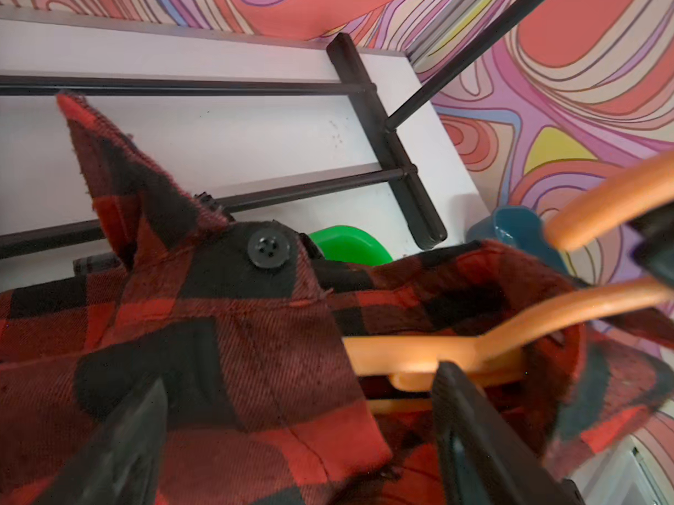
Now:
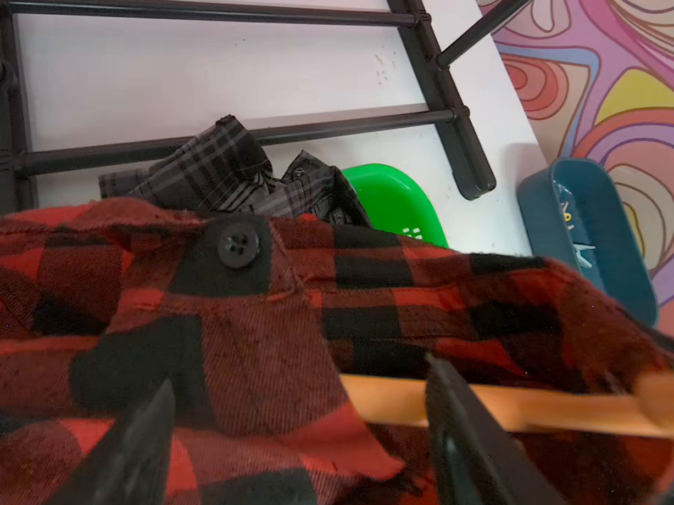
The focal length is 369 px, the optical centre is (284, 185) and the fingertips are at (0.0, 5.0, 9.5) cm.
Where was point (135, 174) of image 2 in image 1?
[111, 257]
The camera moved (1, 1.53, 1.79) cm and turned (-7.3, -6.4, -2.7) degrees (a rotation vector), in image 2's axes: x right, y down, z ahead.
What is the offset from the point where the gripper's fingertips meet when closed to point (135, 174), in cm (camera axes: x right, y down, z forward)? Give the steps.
Same point in image 1: (111, 257)
Lens distortion: small, but non-square pixels can throw off triangulation
Estimated depth: about 24.9 cm
Right of the camera = (x - centre x) * depth / focal length = (135 - 284) * 24.9 / 369 = -10.1 cm
Down from the camera = (y - centre y) * depth / focal length = (174 - 185) * 24.9 / 369 = -0.7 cm
Offset = (right, down, depth) - fingertips = (-10.1, -0.7, 24.9) - (0.0, 5.0, 9.5) = (-10.1, -5.7, 15.4) cm
Between the fingers? no
